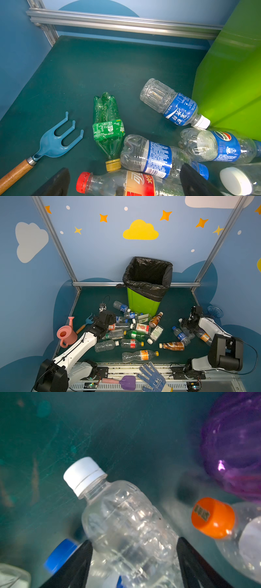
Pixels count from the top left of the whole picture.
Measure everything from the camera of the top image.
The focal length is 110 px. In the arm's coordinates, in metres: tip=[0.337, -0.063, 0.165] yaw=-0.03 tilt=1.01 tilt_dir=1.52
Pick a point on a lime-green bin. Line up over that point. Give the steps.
Lime-green bin: at (239, 76)
Going straight down, the gripper lands at: (120, 175)
Error right in the image ≈ 0.182 m
Error up in the image ≈ 0.118 m
Image right, in the arm's axes = (cos(yaw), sin(yaw)) = (cos(-0.03), sin(-0.03)) = (1.000, -0.030)
Image up, in the arm's axes = (-sin(yaw), cos(yaw)) = (0.030, 1.000)
Move = error right × image right + error up × image up = 0.182 × (1.000, -0.030) + 0.118 × (0.030, 1.000) = (0.186, 0.113) m
Goal = tip + move = (0.337, -0.063) + (0.186, 0.113) = (0.523, 0.050) m
Distance to move = √(0.186² + 0.113²) = 0.218 m
Lined up already (within 0.02 m)? 0.218 ≥ 0.02, so no
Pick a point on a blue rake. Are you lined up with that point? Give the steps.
Blue rake: at (56, 140)
Going straight down, the gripper lands at: (120, 175)
Error right in the image ≈ -0.143 m
Error up in the image ≈ 0.065 m
Image right, in the arm's axes = (cos(yaw), sin(yaw)) = (cos(-0.03), sin(-0.03)) = (1.000, -0.030)
Image up, in the arm's axes = (-sin(yaw), cos(yaw)) = (0.030, 1.000)
Move = error right × image right + error up × image up = -0.143 × (1.000, -0.030) + 0.065 × (0.030, 1.000) = (-0.141, 0.069) m
Goal = tip + move = (0.337, -0.063) + (-0.141, 0.069) = (0.196, 0.006) m
Distance to move = √((-0.141)² + 0.069²) = 0.157 m
Lined up (within 0.02 m)? 0.157 ≥ 0.02, so no
